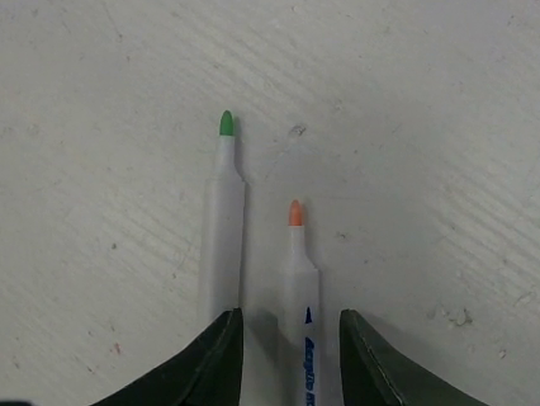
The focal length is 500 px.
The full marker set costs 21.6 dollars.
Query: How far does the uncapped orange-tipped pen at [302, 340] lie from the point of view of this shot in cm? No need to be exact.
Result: 15
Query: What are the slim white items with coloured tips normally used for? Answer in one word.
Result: Drawing
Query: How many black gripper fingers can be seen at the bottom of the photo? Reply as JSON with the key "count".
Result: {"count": 2}
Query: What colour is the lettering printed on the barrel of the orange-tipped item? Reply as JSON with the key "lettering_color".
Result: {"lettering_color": "blue"}
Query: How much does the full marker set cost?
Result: 21.6 dollars
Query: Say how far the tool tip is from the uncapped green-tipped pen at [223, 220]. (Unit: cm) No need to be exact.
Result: 3
